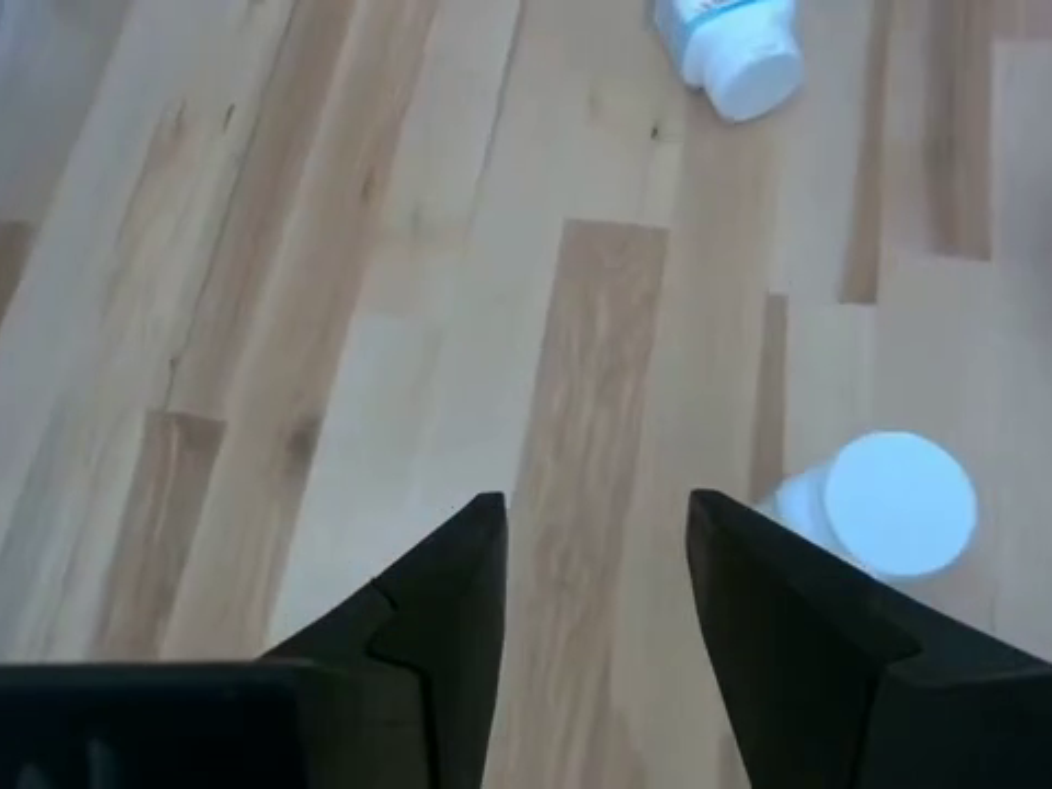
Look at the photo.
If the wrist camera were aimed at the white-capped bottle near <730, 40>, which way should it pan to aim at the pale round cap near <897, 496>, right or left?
right
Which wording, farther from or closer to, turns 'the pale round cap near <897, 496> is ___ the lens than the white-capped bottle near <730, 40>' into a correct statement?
closer to
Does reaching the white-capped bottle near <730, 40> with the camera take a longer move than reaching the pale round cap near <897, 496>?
yes
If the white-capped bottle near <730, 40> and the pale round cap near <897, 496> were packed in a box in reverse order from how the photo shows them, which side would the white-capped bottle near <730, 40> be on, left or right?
right
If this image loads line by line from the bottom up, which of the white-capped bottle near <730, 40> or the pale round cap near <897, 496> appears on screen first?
the pale round cap
